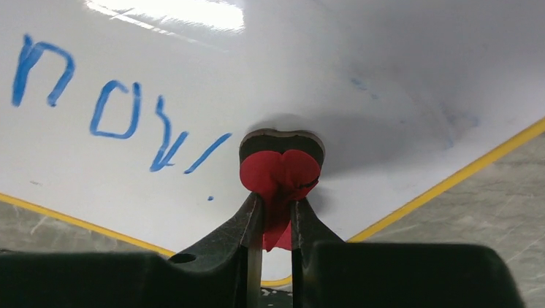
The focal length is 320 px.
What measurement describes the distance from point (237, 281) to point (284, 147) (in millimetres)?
67

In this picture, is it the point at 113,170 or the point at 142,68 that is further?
the point at 113,170

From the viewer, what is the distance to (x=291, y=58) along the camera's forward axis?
4.63 inches

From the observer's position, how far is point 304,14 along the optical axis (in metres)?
0.107

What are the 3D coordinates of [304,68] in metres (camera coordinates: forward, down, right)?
(0.120, -0.032, 0.012)

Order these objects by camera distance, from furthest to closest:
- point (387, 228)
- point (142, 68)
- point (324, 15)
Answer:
point (387, 228)
point (142, 68)
point (324, 15)

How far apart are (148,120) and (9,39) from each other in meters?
0.054

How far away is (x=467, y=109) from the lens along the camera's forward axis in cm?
12.6

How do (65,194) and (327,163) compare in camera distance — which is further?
(65,194)

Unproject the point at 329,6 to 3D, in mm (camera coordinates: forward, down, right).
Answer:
(104, -49, 19)

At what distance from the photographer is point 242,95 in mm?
131

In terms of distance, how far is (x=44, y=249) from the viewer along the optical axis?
243 millimetres

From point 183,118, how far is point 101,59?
0.037 meters

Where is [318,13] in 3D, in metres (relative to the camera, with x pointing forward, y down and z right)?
(0.106, -0.047, 0.016)

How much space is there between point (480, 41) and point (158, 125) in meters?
0.133

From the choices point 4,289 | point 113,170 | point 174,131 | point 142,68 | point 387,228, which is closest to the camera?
point 4,289

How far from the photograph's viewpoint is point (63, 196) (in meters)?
0.188

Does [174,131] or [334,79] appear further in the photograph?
[174,131]

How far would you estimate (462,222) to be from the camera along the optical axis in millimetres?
183

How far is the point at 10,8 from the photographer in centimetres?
11.4

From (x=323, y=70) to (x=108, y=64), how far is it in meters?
0.083

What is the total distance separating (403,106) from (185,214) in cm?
13.6

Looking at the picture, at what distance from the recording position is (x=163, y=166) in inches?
6.44
